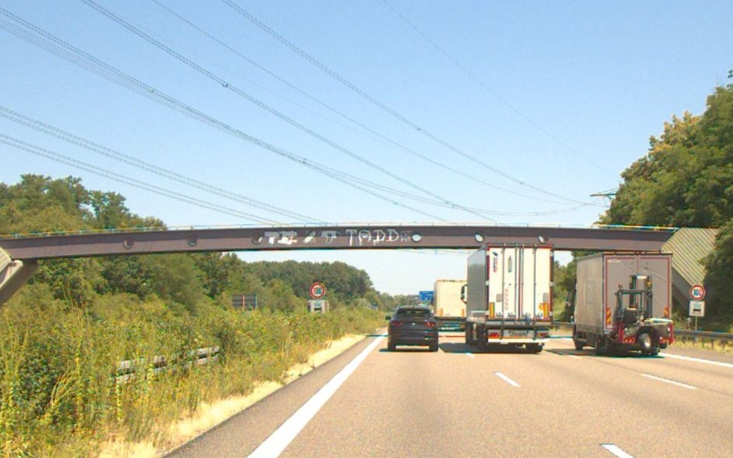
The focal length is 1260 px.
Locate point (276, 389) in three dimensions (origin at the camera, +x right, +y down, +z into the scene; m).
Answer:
(-1.75, 2.99, 24.63)

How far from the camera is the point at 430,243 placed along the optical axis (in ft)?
261

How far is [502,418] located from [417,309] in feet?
98.2

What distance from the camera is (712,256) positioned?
71.6m

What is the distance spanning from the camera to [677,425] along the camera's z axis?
55.4 feet

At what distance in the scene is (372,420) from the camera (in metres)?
17.6

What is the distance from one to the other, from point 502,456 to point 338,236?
66696 millimetres

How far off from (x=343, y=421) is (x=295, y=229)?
2467 inches

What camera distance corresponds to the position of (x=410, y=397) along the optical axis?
22.2 metres

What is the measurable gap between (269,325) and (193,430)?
18.7 m

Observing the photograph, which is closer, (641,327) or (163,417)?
(163,417)

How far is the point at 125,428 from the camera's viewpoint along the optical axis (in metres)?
14.1

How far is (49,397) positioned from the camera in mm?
13436

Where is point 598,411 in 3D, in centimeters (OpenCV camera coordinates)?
(359, 269, 1931)

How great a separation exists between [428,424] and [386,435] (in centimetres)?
161

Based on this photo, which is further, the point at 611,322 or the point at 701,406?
the point at 611,322

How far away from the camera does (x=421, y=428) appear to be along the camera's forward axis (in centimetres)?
1627

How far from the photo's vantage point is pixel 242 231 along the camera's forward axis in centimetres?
7997

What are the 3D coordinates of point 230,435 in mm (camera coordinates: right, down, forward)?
(-1668, 2420, 15511)

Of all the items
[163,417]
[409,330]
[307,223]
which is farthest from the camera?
[307,223]

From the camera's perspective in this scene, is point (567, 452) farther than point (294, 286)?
No

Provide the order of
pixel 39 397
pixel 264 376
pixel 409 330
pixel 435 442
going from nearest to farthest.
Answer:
pixel 39 397
pixel 435 442
pixel 264 376
pixel 409 330

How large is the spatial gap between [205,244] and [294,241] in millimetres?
5578
